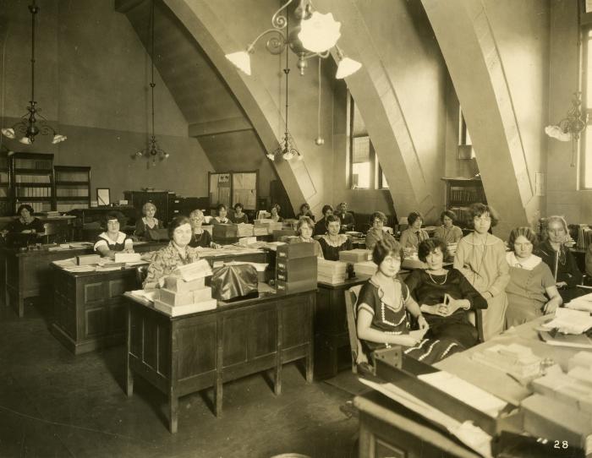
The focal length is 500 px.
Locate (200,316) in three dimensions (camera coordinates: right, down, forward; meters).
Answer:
(-0.70, 0.64, 3.65)

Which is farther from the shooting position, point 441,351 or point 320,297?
point 320,297

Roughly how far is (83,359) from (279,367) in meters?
2.18

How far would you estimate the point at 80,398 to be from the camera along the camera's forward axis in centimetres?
411

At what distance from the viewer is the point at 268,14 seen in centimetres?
1166

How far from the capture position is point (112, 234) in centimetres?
623

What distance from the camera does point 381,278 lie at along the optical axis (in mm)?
3385

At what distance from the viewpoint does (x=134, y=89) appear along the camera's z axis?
15211mm

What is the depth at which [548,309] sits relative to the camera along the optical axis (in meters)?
3.86

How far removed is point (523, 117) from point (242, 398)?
296 inches

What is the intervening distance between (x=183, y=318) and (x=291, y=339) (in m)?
1.12

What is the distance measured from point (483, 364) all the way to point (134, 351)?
2785mm

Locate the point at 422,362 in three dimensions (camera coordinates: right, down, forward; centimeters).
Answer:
(51, 54, 201)

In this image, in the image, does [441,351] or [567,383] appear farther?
[441,351]

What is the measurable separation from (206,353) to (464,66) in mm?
6782

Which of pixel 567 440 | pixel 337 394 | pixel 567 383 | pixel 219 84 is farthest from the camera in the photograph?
pixel 219 84

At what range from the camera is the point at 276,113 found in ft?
40.8

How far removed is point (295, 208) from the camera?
1380 cm

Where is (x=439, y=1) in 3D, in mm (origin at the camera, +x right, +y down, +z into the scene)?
(2221, -3532, 7680)

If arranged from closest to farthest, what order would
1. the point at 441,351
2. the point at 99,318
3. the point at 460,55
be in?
the point at 441,351 → the point at 99,318 → the point at 460,55

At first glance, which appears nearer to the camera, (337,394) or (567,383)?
(567,383)

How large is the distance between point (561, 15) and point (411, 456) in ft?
33.2

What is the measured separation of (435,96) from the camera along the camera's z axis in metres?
11.0
